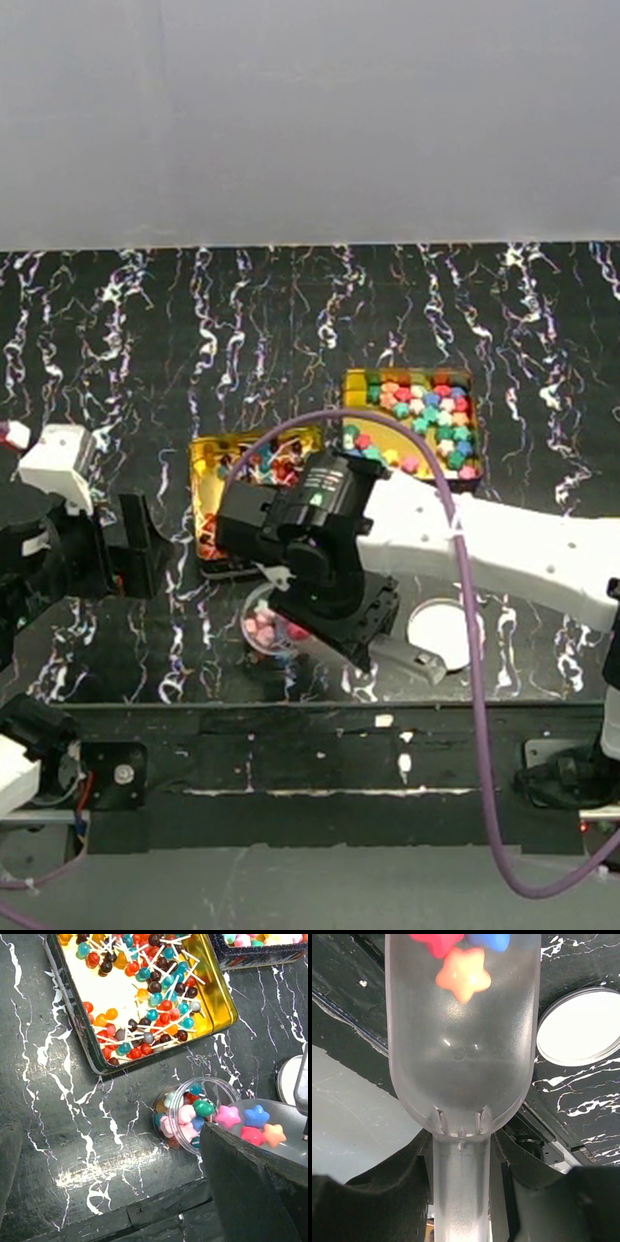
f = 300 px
Question: Is it a move to the right to line the TCP up with the square gold metal tin @ (74, 997)?
a. No b. Yes
Answer: a

Question: How far does the TCP still need to travel forward to reach the level of the square gold metal tin @ (74, 997)?
a. 0.096 m b. 0.183 m
Answer: b

